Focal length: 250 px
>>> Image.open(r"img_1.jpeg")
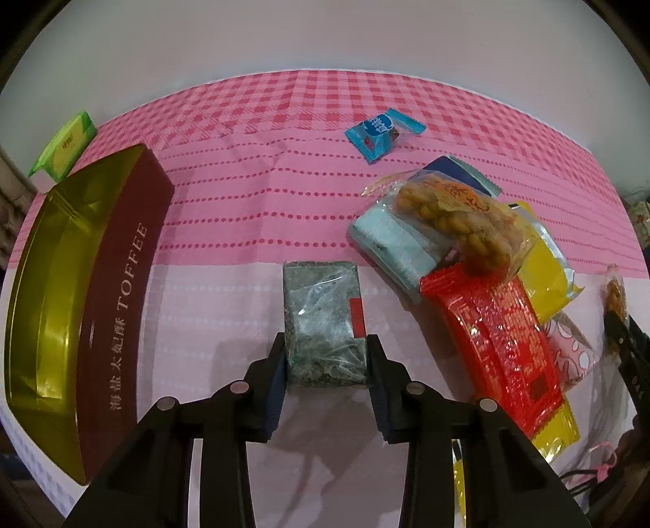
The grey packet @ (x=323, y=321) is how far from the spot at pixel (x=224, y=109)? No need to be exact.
The straight-line distance between the spot at pixel (x=224, y=109) and the grey packet @ (x=323, y=321) is 26 cm.
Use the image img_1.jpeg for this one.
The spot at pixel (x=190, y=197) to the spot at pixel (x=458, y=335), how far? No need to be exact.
Going straight from the spot at pixel (x=190, y=197) to the spot at pixel (x=458, y=335) covers 20 cm.
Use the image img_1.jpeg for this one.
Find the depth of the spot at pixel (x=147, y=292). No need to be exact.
The spot at pixel (x=147, y=292) has a depth from the camera of 14 cm.
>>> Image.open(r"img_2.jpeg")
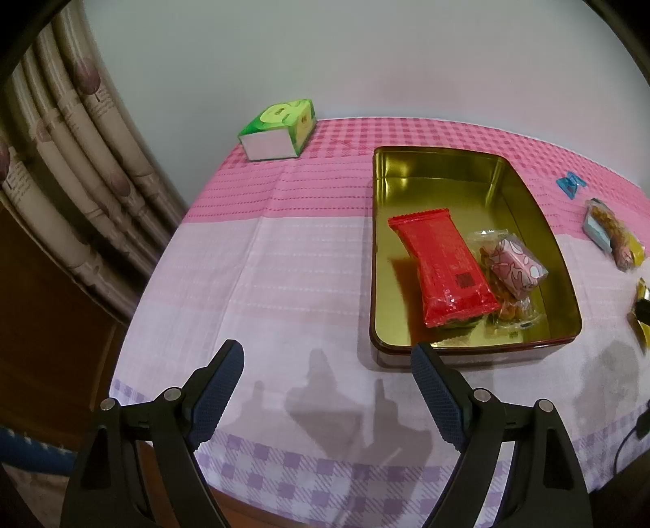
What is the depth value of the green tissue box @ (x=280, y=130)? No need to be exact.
From where the picture was taken, the green tissue box @ (x=280, y=130) is about 33 cm away.
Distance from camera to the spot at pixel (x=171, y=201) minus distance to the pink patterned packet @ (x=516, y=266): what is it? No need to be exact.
The difference in camera distance, the spot at pixel (x=171, y=201) minus the pink patterned packet @ (x=516, y=266), is 54 cm.
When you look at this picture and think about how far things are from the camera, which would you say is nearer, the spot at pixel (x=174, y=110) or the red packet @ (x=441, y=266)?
Checking the spot at pixel (x=174, y=110) against the red packet @ (x=441, y=266), the one with less depth is the red packet @ (x=441, y=266).
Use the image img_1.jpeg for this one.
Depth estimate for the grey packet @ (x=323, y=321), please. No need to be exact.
The camera sees the grey packet @ (x=323, y=321) at a depth of 10 cm.
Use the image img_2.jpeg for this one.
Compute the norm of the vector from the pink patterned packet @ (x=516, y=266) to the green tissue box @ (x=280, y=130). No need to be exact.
Measured in 3D, the distance from the pink patterned packet @ (x=516, y=266) to the green tissue box @ (x=280, y=130) is 36 cm.
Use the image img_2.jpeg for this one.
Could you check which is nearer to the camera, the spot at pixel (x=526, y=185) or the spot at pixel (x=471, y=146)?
Looking at the spot at pixel (x=526, y=185) and the spot at pixel (x=471, y=146), the camera sits closer to the spot at pixel (x=526, y=185).
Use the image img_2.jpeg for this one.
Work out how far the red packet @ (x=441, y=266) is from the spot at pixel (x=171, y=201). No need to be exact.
The real-world distance between the red packet @ (x=441, y=266) and the spot at pixel (x=171, y=201) is approximately 82 cm.
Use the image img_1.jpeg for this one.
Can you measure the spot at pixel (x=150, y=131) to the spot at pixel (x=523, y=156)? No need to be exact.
distance from the spot at pixel (x=150, y=131) to the spot at pixel (x=523, y=156) is roughly 46 cm
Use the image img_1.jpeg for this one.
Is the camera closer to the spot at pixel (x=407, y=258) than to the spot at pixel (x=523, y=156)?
Yep
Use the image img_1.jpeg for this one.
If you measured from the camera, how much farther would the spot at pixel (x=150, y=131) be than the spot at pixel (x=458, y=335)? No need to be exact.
Behind the spot at pixel (x=458, y=335), at a greater camera distance, sits the spot at pixel (x=150, y=131), by 12 cm.
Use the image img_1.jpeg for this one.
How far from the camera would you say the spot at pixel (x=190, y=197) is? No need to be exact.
From where the picture was taken, the spot at pixel (x=190, y=197) is about 17 cm away.
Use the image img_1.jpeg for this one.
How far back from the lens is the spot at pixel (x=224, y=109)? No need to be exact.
Looking through the camera, the spot at pixel (x=224, y=109) is about 22 cm away.
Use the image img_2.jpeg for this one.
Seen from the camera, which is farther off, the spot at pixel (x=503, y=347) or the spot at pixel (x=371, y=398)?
For the spot at pixel (x=503, y=347) versus the spot at pixel (x=371, y=398), the deeper object is the spot at pixel (x=371, y=398).
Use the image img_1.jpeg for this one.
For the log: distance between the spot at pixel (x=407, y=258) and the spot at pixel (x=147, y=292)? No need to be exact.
Taking depth into account, the spot at pixel (x=407, y=258) and the spot at pixel (x=147, y=292) are 17 cm apart.
